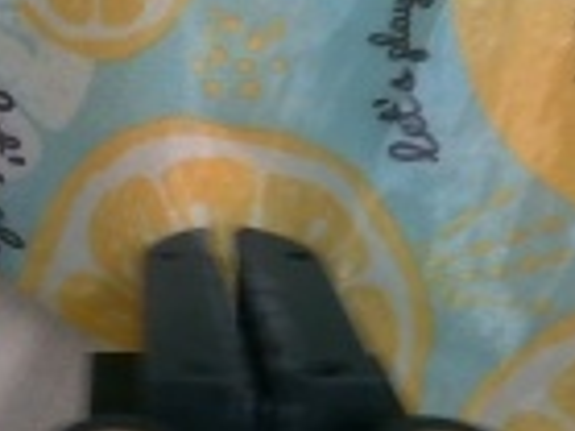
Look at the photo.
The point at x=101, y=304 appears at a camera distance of 3.7 inches.
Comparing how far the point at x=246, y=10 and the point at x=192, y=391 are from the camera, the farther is the point at x=246, y=10.
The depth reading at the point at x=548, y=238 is 4.1 inches.
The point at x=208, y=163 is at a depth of 3.9 inches.
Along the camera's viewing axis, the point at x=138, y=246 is 3.8 inches out.
